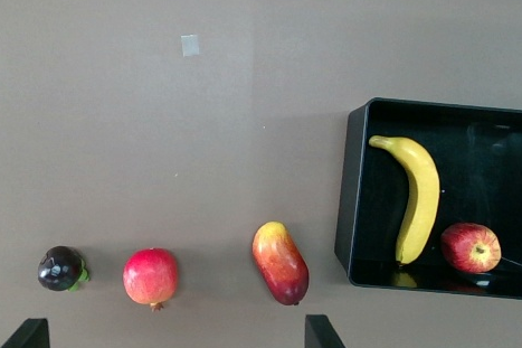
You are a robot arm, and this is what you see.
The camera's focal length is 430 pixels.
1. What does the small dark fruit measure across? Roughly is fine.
6 cm
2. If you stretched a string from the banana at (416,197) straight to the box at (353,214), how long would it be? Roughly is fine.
13 cm
